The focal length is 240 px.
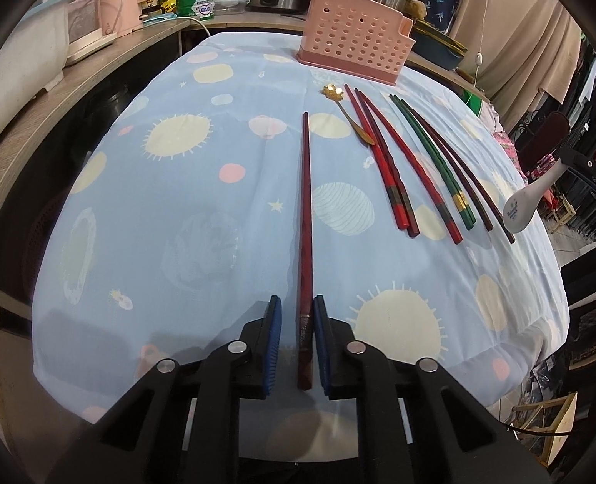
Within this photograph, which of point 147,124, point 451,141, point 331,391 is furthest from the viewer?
point 451,141

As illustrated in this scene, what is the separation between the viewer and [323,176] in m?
0.177

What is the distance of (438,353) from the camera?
12.3 cm

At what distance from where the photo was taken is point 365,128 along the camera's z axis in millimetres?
224

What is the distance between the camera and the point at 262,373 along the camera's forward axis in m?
0.068

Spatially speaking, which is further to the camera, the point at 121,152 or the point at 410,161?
the point at 410,161

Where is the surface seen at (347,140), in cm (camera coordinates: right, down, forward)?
(4.8, -9.7, 20.8)

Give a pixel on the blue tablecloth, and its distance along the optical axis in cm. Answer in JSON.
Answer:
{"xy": [188, 221], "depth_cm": 13.8}

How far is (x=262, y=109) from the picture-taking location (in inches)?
8.22

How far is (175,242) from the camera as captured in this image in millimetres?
130

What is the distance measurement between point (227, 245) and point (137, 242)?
0.060m

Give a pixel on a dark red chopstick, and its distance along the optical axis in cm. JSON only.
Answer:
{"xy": [306, 221], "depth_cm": 15.1}

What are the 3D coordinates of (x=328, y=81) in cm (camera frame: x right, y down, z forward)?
(4.3, -22.3, 27.2)

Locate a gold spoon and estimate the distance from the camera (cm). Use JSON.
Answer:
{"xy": [347, 114], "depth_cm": 23.4}

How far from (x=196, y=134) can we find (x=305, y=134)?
0.097 meters

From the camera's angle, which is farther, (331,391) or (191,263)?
(191,263)

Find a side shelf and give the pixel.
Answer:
(45, 118)

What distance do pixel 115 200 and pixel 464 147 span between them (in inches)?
16.66

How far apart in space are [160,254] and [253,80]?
240 millimetres

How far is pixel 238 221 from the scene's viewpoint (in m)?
0.145

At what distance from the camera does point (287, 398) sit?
0.100 m
